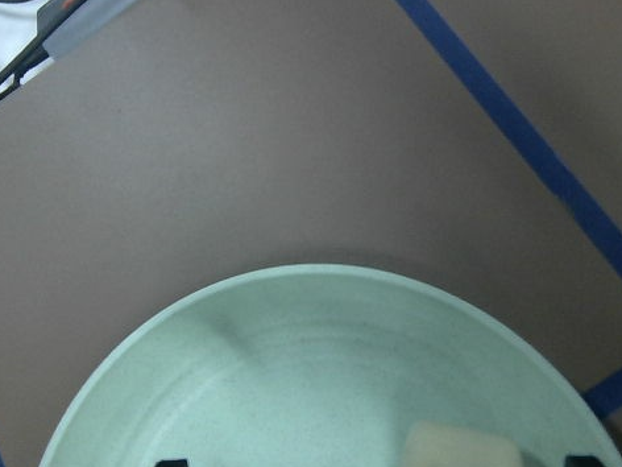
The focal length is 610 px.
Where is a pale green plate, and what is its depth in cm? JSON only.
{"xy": [287, 379], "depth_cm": 21.8}
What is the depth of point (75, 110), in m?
0.27
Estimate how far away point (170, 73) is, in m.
0.26
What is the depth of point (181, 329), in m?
0.21
